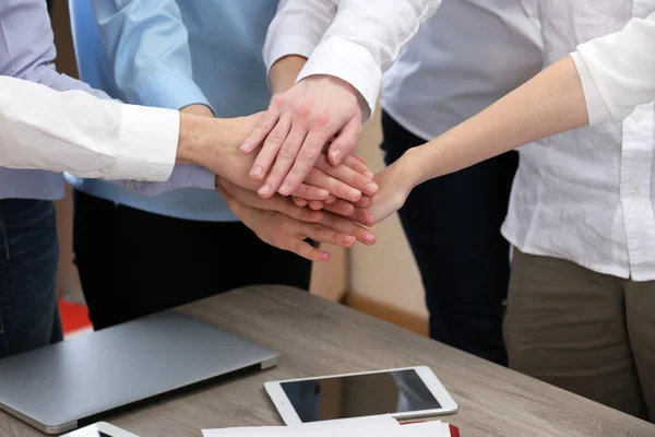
If I'm looking through this camera, how far away is the white tablet @ 360,396?
[a] 3.08 meters [b] 1.46 meters
Answer: [b] 1.46 meters
What distance is pixel 271,268 from the camera at?
[a] 0.86 meters [b] 4.02 meters [c] 0.40 meters [d] 1.86 meters
Answer: [d] 1.86 meters
How far into the scene is pixel 151,173, counting from the camera?
[a] 1.01 meters [b] 1.60 meters
Answer: [b] 1.60 meters
depth from camera for pixel 583,200
[a] 1.64 meters [b] 1.00 meters
Answer: [a] 1.64 meters
Estimate depth: pixel 520,111.
[a] 0.75 meters [b] 1.57 meters [c] 0.35 meters [d] 0.17 meters
Answer: [b] 1.57 meters
Give the 3D distance separating the white tablet @ 360,396 and pixel 271,268.
[a] 0.10 meters [b] 0.05 meters [c] 0.21 meters [d] 0.43 meters
Answer: [d] 0.43 meters
